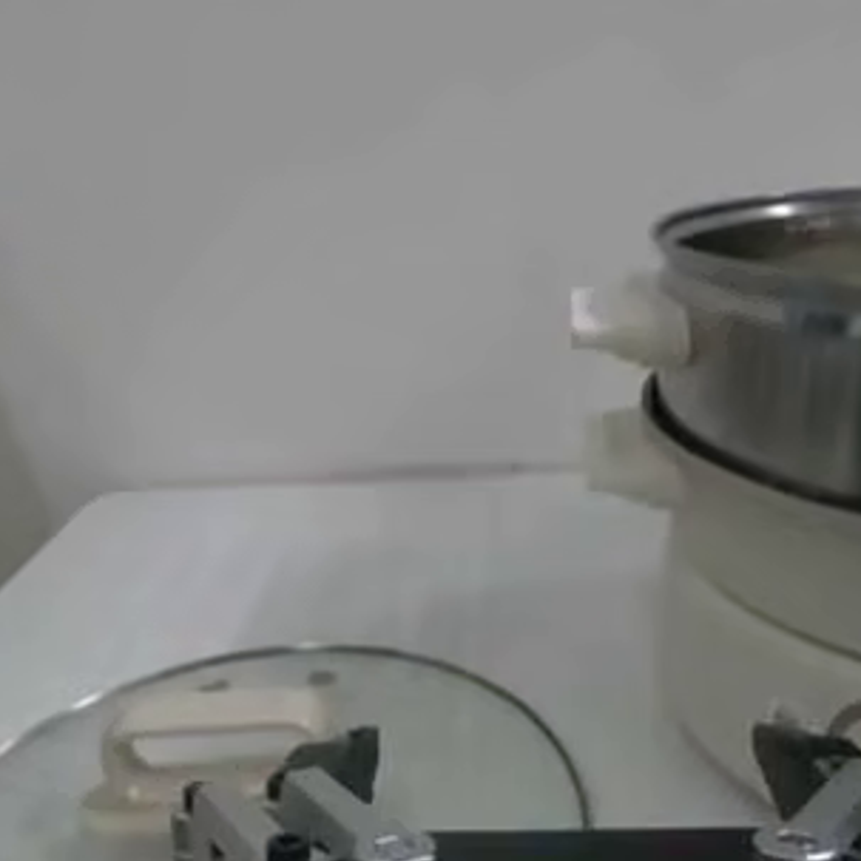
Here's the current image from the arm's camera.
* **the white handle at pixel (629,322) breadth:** 4 centimeters
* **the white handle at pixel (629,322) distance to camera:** 35 centimeters
